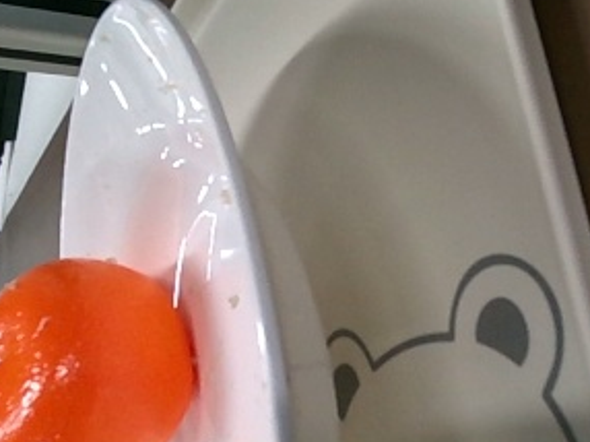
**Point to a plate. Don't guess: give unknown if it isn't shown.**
column 149, row 149

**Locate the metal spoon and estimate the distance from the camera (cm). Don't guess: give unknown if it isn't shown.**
unknown

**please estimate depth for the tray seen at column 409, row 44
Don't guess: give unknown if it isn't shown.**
20.7 centimetres.

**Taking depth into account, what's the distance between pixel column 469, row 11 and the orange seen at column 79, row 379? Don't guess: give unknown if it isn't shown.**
15.0 centimetres.

